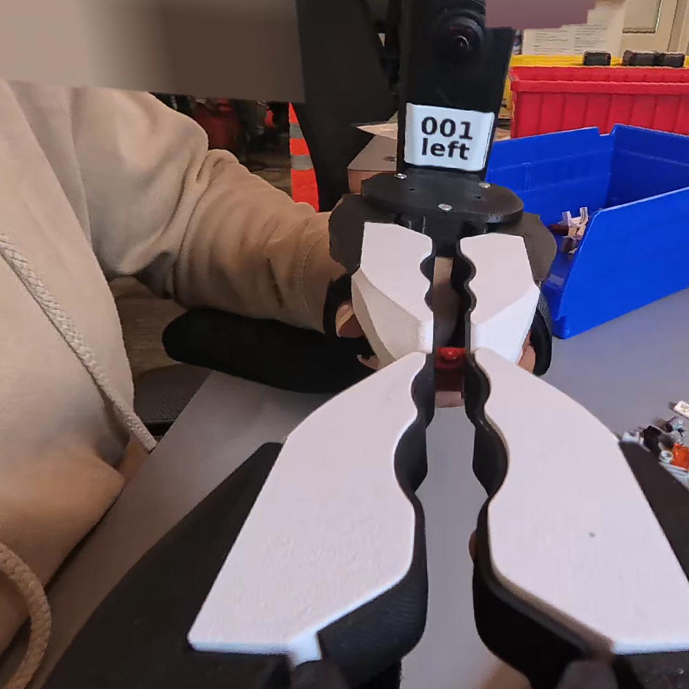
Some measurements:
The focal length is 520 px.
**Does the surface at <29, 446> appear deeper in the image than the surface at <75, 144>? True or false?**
False.

